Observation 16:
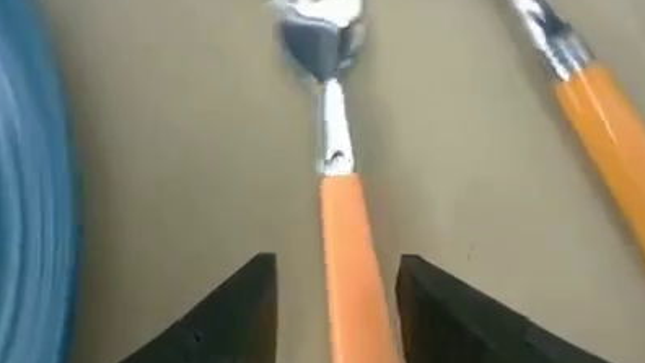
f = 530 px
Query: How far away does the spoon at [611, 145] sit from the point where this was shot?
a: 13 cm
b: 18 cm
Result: a
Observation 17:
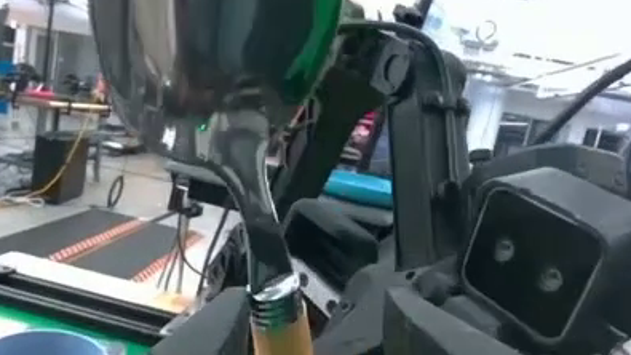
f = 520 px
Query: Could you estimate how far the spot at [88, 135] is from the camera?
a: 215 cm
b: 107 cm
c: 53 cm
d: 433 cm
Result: d
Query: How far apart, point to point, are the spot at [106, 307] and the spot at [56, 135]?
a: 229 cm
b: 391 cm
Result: b
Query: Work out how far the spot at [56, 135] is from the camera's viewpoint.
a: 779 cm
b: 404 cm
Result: b
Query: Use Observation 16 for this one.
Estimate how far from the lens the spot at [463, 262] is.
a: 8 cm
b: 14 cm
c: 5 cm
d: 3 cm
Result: b
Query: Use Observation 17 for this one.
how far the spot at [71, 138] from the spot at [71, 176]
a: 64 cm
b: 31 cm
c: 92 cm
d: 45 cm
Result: b
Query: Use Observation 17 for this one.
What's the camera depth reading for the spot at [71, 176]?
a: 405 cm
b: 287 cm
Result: a
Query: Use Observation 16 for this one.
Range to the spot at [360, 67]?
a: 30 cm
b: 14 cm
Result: b
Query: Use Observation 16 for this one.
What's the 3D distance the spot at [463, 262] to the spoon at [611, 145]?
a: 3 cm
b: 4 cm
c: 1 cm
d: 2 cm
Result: b
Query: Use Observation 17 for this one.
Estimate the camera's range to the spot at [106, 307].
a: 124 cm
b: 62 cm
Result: b
